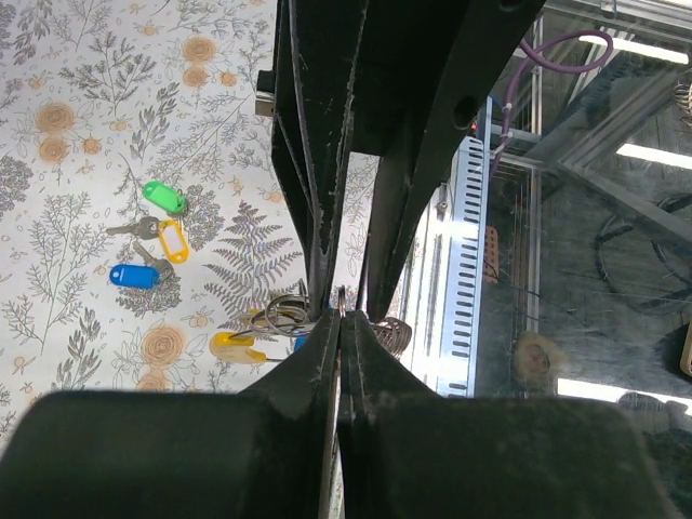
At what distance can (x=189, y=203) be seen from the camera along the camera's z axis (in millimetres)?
452

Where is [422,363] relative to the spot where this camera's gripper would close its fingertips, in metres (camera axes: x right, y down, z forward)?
(0.080, 0.083, 0.284)

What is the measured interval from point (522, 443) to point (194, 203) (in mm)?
465

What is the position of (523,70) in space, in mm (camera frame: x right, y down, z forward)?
(239, -265, 568)

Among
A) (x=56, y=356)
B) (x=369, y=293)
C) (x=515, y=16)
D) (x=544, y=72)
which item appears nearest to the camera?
(x=515, y=16)

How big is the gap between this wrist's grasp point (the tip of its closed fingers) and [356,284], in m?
0.301

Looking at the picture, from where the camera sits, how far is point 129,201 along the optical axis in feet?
1.457

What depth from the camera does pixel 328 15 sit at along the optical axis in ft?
0.354

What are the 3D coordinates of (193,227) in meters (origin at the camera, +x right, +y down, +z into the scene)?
(-0.165, -0.040, 0.445)

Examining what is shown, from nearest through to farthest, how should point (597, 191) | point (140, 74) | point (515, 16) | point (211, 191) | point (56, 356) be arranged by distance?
1. point (515, 16)
2. point (56, 356)
3. point (211, 191)
4. point (140, 74)
5. point (597, 191)

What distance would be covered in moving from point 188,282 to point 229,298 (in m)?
0.045

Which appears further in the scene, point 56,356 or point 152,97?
point 152,97

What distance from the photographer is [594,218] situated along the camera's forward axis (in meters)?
0.515

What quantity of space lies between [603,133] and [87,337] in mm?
662

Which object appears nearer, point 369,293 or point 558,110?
point 369,293

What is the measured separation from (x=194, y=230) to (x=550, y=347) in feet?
1.330

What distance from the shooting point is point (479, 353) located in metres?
0.445

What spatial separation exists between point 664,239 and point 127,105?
0.668 meters

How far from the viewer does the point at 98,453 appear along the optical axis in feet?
0.100

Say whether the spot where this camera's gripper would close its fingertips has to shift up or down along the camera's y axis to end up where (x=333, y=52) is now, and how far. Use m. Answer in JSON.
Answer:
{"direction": "up", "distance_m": 0.076}

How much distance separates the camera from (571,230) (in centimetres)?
50.6

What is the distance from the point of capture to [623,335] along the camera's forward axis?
18.61 inches

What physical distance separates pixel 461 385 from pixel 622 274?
0.814ft

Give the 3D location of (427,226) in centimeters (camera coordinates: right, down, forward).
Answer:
(9.0, -4.4, 47.9)

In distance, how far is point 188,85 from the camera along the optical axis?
1.624 feet

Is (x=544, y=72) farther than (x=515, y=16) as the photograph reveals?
Yes

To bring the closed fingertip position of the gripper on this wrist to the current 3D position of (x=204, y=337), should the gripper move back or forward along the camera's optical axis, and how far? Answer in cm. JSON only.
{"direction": "forward", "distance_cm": 26.4}
